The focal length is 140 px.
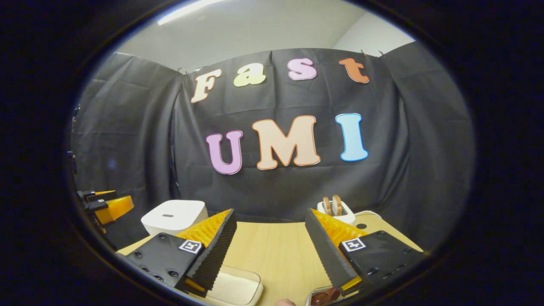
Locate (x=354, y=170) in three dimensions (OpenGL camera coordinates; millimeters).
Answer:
(467, -88, -674)

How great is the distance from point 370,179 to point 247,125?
0.813 m

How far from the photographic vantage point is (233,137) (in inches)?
30.14

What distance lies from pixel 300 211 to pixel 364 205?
1.339 ft

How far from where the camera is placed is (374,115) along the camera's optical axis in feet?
2.128

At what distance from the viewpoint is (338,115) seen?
2.293 feet

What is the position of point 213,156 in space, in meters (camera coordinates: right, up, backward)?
(-0.370, 0.003, -0.791)

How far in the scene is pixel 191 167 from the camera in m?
0.804

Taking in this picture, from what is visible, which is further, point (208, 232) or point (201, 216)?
point (201, 216)

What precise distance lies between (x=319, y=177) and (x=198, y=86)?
1.126 meters

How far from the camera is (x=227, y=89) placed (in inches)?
30.05

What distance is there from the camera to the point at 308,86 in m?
0.730

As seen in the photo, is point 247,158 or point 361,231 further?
point 247,158

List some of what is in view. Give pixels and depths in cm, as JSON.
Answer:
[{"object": "table", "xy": [276, 250], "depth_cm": 42.5}]

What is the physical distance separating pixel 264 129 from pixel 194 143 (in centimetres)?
48.5

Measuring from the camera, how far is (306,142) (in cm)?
73.1

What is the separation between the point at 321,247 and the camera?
0.271 feet

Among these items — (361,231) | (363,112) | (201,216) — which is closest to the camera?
(361,231)
